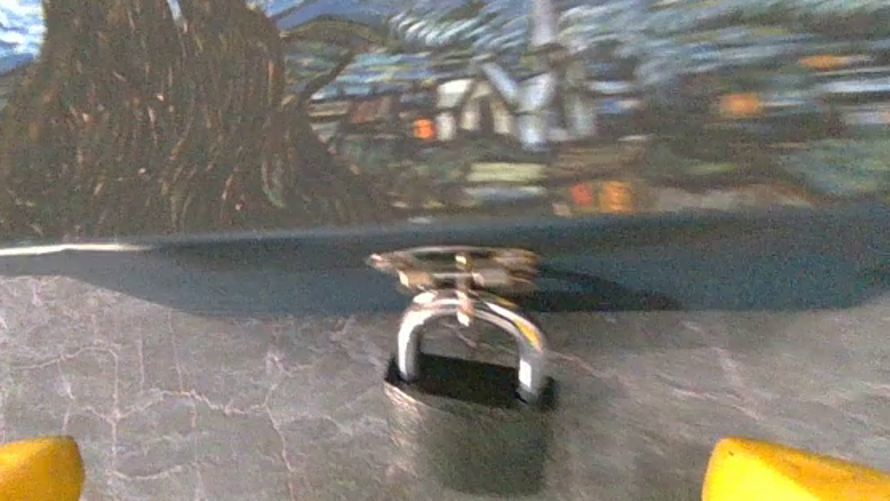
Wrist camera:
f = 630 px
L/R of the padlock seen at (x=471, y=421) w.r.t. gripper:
right
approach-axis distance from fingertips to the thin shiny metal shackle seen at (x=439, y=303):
1.8 cm
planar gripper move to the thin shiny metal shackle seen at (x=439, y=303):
0.7 cm right; 1.8 cm up
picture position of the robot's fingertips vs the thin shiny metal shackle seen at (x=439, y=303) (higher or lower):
lower
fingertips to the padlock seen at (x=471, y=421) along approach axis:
1.8 cm
